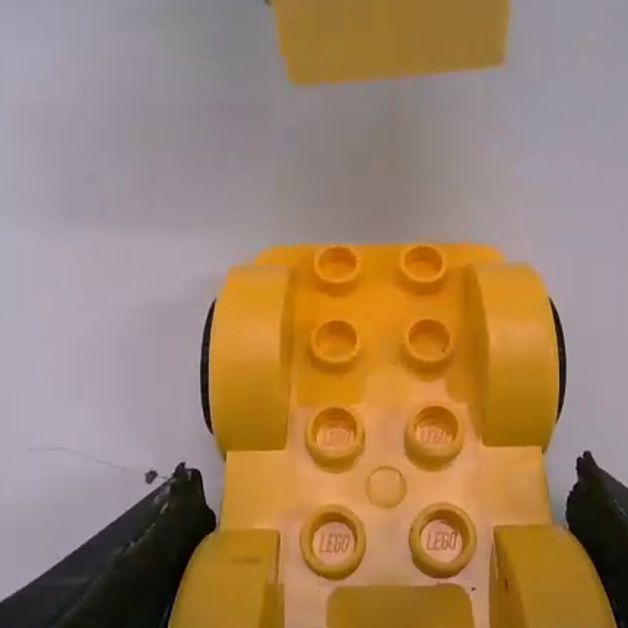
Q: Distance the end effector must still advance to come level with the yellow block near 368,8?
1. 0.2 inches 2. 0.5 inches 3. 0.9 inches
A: 3
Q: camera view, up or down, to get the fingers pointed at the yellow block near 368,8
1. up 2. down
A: 1
